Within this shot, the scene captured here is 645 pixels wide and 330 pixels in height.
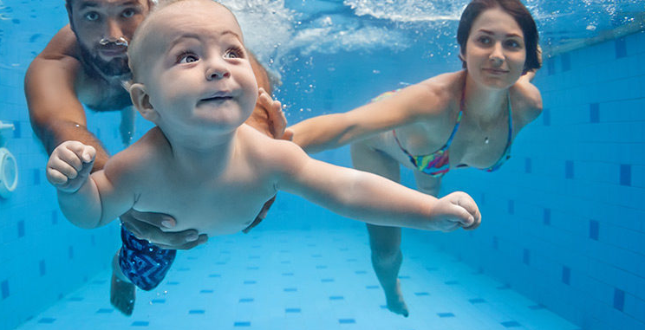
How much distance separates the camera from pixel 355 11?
34.4 ft

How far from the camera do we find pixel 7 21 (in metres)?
8.42

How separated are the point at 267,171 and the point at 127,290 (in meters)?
2.52

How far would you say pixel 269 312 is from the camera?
8.27 m

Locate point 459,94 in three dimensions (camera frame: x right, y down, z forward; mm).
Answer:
(1159, -607, 4185)

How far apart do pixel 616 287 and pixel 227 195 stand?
6.91 meters

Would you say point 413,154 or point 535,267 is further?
point 535,267

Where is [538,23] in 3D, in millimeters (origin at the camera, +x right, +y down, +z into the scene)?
(4233, -2794, 9641)

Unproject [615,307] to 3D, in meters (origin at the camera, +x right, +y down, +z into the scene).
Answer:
(4.08, 1.97, 7.11)

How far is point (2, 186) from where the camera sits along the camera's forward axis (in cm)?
716

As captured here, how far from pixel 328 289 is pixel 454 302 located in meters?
2.33

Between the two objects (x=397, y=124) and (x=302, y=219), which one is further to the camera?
(x=302, y=219)

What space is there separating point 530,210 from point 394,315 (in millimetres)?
3547

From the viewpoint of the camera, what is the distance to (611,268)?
7.24 meters

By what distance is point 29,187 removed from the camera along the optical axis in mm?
8337

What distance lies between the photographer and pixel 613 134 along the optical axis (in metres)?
7.41

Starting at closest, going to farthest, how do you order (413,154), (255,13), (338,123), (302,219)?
(338,123), (413,154), (255,13), (302,219)

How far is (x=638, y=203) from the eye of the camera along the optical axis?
6851 millimetres

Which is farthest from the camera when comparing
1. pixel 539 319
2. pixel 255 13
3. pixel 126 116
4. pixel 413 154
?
pixel 255 13

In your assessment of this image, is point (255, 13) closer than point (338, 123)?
No

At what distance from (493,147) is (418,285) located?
19.9ft

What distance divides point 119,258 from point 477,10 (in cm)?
337

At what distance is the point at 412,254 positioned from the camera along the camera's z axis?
43.2 ft
